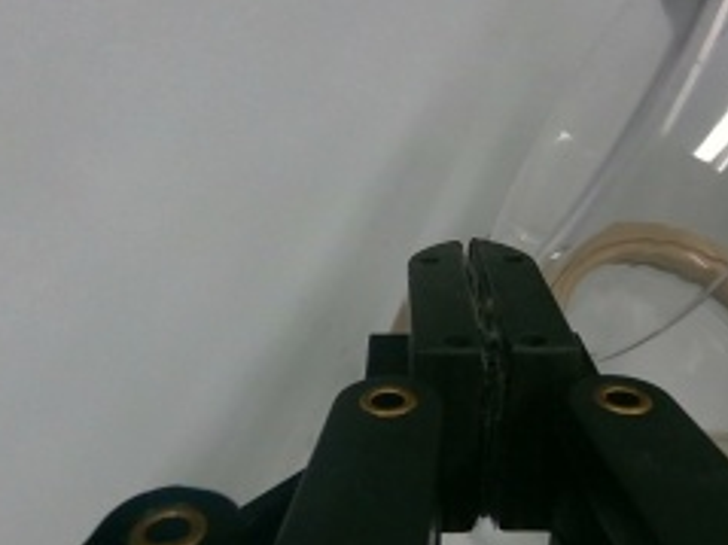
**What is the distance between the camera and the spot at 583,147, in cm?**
Around 32.2cm.

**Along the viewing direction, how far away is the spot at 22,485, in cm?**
Depth: 21.1cm.

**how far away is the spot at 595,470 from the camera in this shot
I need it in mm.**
About 66mm from the camera.

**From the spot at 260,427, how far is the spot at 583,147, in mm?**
Just about 207mm.

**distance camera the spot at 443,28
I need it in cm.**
It's 35.9cm away.

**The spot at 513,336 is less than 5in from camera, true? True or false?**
true

